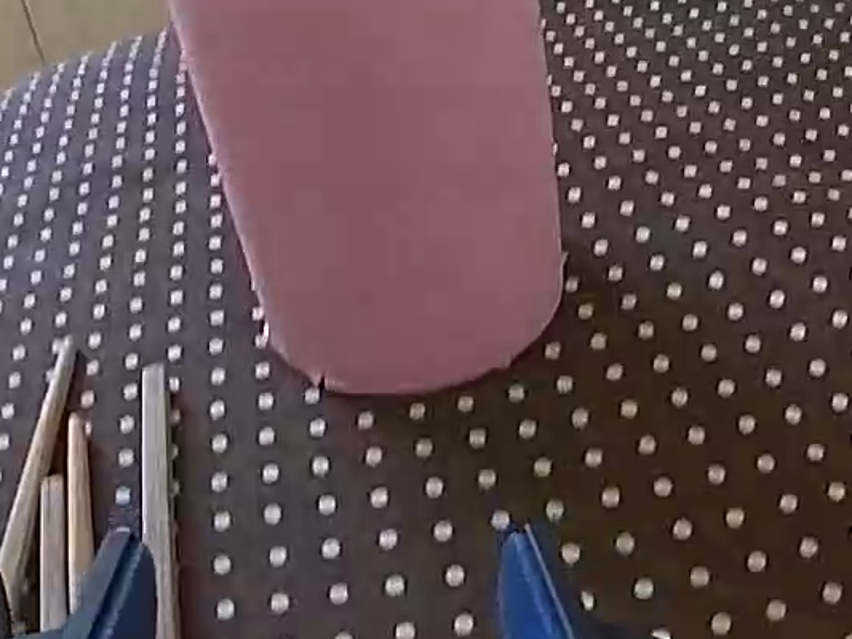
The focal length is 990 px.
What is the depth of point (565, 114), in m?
0.318
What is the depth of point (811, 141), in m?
0.281
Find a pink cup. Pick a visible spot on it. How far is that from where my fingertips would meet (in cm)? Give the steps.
Where the fingertips would meet: pixel (333, 578), depth ~ 12.9 cm
Pink cup: pixel (370, 80), depth ~ 18.4 cm
Forward = object depth - fingertip depth = 18.4 - 12.9 = 5.5 cm
Right of the fingertips ~ 0.7 cm
Down from the fingertips ~ -7.9 cm
Total distance = sqrt(forward**2 + right**2 + down**2) = sqrt(5.5**2 + 0.7**2 + (-7.9)**2) = 9.7 cm
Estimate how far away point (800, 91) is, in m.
0.304
